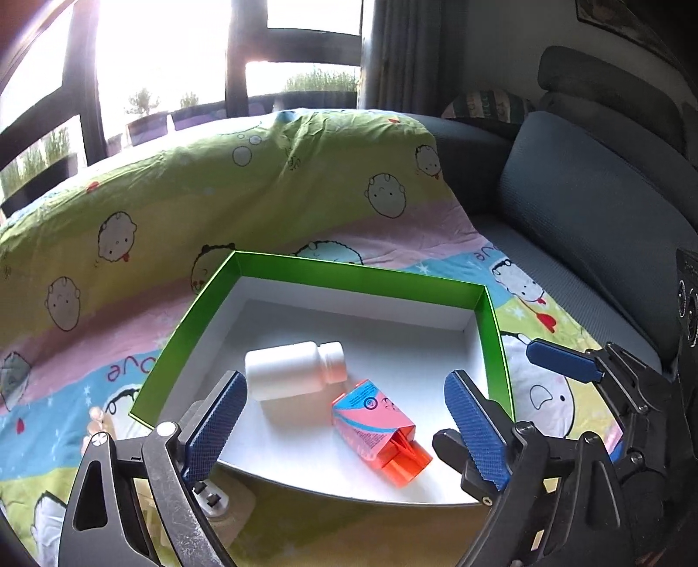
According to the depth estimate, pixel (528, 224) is 53 centimetres from the camera.
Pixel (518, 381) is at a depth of 25 centimetres.
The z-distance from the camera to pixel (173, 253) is 33 centimetres.
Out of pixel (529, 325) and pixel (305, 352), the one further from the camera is pixel (529, 325).
